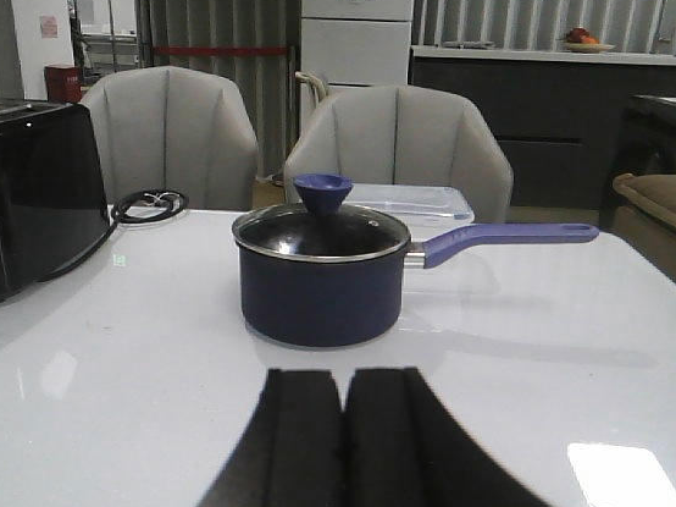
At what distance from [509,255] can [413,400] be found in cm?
72.6

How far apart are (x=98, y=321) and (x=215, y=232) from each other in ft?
0.942

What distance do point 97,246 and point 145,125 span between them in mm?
960

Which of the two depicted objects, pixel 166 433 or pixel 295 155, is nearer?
pixel 166 433

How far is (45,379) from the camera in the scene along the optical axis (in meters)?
0.487

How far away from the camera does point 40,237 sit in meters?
0.645

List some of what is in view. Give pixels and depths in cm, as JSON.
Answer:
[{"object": "saucepan", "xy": [322, 275], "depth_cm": 51.4}]

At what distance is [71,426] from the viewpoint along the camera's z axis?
43.2 cm

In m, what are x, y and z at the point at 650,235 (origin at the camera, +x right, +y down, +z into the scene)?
(0.767, -0.045, 1.493)

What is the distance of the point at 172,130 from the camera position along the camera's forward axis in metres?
1.614

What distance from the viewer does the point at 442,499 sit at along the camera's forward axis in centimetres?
8.0

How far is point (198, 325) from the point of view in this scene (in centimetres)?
58.4

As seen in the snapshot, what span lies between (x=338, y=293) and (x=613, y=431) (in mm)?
236

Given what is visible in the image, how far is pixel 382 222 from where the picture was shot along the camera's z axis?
590mm

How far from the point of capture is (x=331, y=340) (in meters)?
0.546

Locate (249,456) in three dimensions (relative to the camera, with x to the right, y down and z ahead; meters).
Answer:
(-0.013, 0.030, 0.089)

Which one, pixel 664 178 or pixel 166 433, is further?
pixel 664 178
